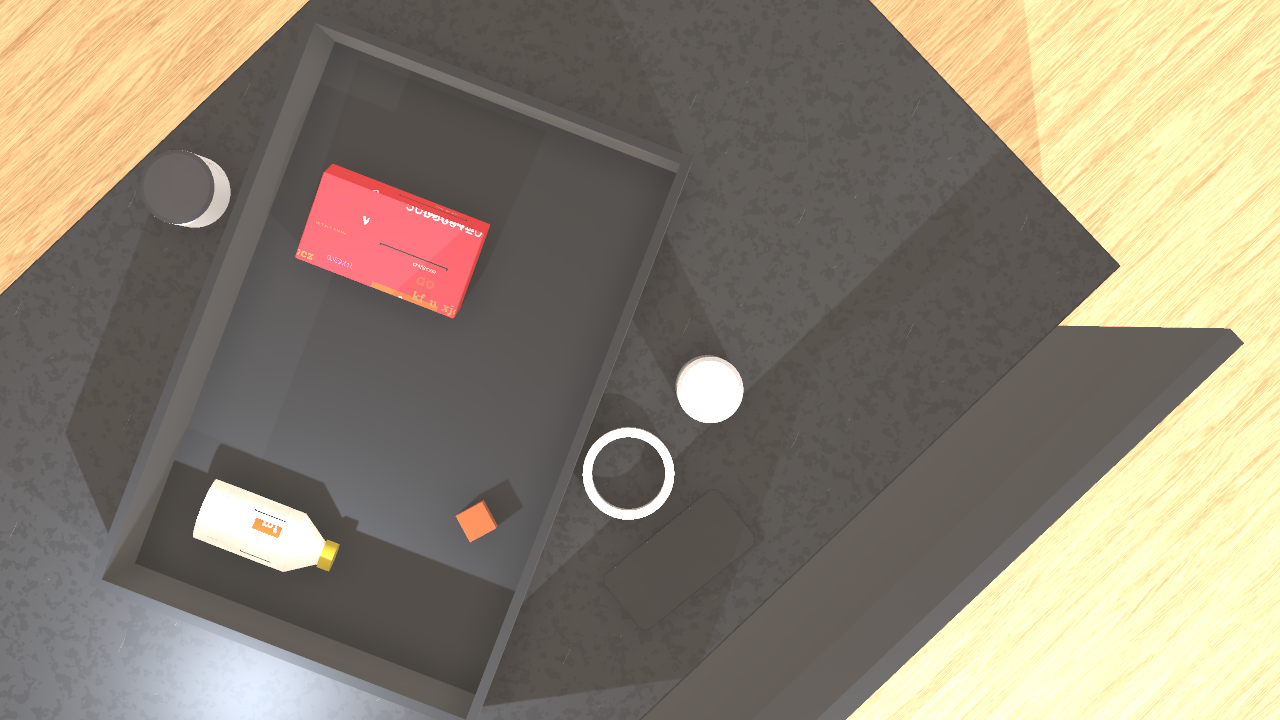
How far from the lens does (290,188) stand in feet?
8.860

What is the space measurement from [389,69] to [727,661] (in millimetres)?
1048

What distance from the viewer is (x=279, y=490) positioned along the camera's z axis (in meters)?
2.705

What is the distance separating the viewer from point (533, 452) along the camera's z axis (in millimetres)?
2705

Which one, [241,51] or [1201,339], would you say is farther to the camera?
[241,51]

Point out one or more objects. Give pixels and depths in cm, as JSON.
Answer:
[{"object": "can", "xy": [185, 189], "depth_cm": 259.4}]

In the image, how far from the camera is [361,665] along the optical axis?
8.595 ft

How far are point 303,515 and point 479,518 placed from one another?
7.07 inches

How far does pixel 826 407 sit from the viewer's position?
270.7 cm

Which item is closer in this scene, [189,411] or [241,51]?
[189,411]

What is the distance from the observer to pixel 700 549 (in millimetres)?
2701

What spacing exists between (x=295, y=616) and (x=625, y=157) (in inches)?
23.10

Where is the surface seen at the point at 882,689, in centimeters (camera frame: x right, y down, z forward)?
(34.1, 46.3, 366.3)

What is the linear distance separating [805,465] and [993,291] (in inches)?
10.47

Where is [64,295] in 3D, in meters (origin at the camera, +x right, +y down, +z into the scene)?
(-0.597, -0.067, 2.705)

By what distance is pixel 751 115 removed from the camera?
2.702 meters

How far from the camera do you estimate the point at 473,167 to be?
106.31 inches
